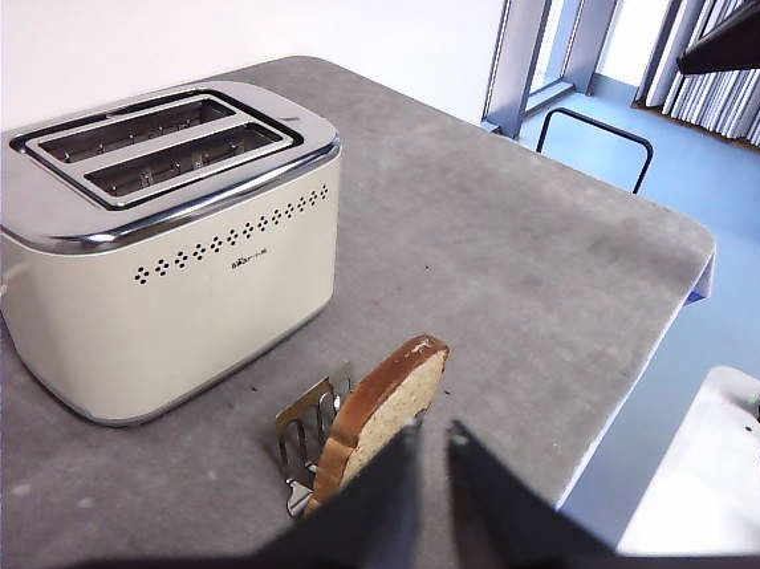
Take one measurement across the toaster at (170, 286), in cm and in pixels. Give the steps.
Real size ≈ 25.6 cm
Endpoints: (170, 88), (170, 409)
Size in pixels = 409 − 88 = 321 px
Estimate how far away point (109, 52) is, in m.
0.822
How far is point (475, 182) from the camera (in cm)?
84.3
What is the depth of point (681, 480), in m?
0.505
